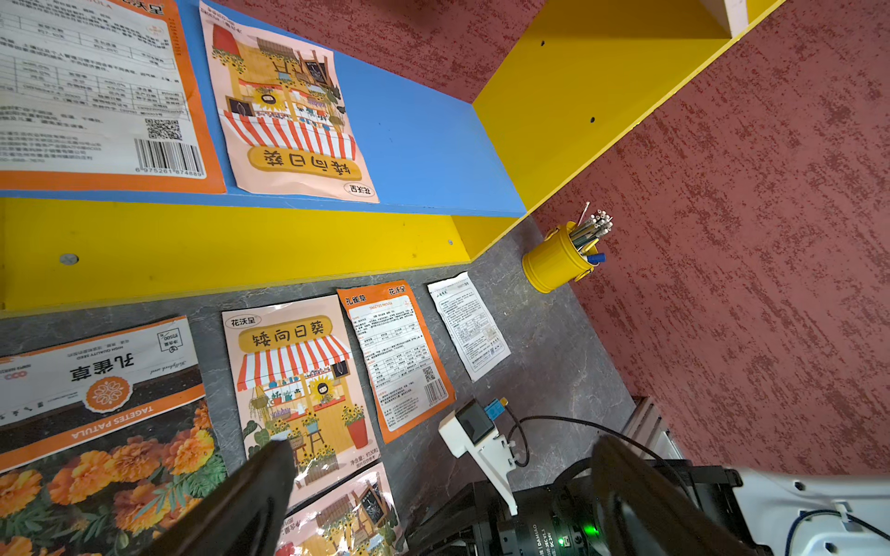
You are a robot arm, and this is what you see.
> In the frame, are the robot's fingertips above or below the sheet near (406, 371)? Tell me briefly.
In the frame, the robot's fingertips are below the sheet near (406, 371).
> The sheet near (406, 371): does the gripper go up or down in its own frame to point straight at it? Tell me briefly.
Go down.
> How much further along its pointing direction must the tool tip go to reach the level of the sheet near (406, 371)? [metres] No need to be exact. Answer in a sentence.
The sheet near (406, 371) lies ahead of the gripper tips, along the gripper axis, by 0.23 metres.
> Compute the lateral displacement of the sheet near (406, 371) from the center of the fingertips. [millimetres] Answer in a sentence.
Taken left-right from the claw, the sheet near (406, 371) is located 43 millimetres to the left.
